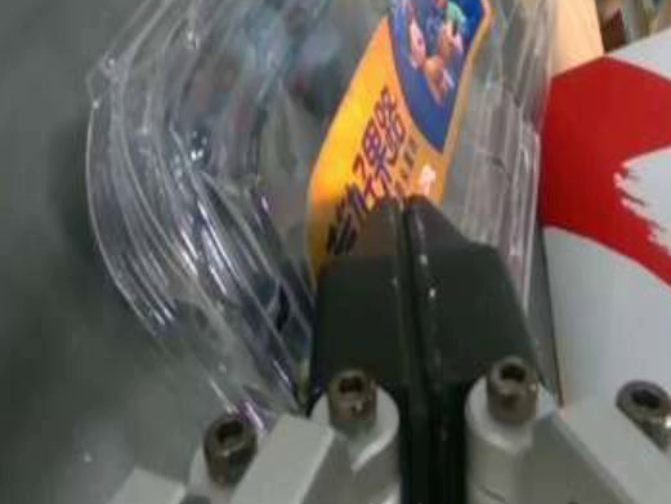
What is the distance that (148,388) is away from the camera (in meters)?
0.110

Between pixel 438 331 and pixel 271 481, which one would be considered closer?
pixel 271 481

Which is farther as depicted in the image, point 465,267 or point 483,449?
point 465,267

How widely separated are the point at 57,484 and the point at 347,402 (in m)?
0.043

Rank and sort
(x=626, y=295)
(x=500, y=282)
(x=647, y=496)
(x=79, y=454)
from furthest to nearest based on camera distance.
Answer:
(x=626, y=295)
(x=500, y=282)
(x=79, y=454)
(x=647, y=496)

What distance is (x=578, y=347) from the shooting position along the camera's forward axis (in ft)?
1.012

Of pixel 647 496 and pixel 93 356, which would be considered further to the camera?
pixel 93 356

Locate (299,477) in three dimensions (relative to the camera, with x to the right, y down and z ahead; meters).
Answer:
(-0.005, 0.021, 0.082)

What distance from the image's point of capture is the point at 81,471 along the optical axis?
0.096 meters

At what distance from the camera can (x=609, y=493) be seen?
0.076m

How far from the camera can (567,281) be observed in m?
0.319

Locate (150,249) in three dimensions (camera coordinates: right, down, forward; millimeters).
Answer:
(-35, 0, 118)

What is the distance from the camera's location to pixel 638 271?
0.291m

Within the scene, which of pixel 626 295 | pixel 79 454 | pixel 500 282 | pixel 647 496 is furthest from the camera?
pixel 626 295

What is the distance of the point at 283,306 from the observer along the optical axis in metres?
0.135

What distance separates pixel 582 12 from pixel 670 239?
17.16 inches

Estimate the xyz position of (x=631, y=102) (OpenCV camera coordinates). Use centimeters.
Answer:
(15.1, -5.7, 31.5)

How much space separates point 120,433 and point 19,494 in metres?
0.017

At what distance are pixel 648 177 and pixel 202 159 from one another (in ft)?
0.809

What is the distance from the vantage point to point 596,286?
1.001 feet

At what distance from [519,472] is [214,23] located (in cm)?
9.4

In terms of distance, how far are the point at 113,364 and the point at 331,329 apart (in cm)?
3.6

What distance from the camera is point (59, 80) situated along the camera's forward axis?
10.5 centimetres
